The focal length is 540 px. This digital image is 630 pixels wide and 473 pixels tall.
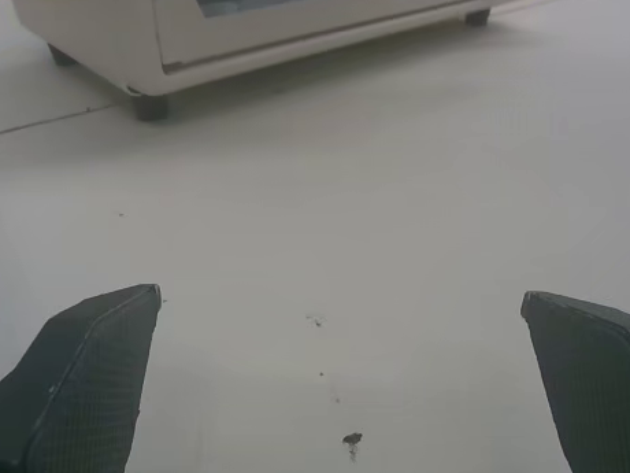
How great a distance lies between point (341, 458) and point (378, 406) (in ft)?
0.054

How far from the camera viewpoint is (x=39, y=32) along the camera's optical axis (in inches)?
12.66

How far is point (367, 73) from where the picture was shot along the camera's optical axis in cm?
32.0

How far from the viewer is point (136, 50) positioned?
238 millimetres

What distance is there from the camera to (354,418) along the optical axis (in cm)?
12.3

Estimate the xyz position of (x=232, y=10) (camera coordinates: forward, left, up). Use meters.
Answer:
(0.253, 0.038, 0.103)

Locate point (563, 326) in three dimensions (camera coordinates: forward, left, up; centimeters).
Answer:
(8.8, -4.1, -1.5)

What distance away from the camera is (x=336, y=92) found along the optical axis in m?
0.297

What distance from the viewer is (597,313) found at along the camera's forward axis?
0.082 meters

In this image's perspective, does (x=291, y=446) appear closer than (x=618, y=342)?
No

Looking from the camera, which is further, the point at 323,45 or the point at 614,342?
the point at 323,45

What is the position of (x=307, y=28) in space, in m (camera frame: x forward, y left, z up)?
(0.284, 0.004, 0.107)

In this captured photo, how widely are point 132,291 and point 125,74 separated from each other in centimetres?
18.8

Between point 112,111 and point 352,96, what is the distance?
0.412ft

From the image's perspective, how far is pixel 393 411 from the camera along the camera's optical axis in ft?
0.407

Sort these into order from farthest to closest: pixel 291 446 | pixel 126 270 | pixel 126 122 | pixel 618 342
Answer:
pixel 126 122 > pixel 126 270 > pixel 291 446 > pixel 618 342

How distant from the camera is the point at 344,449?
117 mm

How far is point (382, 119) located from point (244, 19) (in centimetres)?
8.0

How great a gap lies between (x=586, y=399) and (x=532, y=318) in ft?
0.072

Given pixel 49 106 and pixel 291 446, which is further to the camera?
pixel 49 106

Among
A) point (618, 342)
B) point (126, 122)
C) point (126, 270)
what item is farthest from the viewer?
point (126, 122)

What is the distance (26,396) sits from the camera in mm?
61

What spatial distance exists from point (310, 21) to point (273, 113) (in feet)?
0.170
